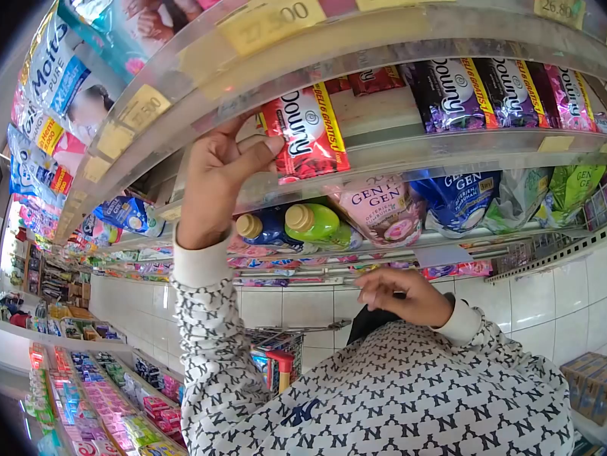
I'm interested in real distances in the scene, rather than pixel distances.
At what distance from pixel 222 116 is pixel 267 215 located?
28.4cm

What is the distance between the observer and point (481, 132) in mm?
156

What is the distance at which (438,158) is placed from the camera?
20.4 centimetres

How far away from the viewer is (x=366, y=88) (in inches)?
10.35

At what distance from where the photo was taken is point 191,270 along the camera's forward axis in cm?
22.3

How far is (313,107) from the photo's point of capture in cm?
19.3

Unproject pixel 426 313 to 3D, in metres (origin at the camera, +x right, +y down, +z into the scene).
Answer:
(0.157, 0.112, 0.257)

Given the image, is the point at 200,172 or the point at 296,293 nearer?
the point at 200,172

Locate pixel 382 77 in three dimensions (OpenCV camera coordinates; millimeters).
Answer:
(102, -203, 251)

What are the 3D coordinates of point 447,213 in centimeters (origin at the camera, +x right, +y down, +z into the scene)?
(22.8, -2.4, 32.0)

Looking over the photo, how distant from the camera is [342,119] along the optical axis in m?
0.268

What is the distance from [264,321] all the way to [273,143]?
4.957 ft

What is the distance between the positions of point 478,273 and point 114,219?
1430 mm

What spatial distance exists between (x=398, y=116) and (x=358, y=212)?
15.7 centimetres

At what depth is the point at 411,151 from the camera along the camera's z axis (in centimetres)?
20.7

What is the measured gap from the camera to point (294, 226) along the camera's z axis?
13.68 inches

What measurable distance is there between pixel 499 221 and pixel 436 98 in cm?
31.3

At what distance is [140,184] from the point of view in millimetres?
628

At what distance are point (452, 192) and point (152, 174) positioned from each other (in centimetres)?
82.1
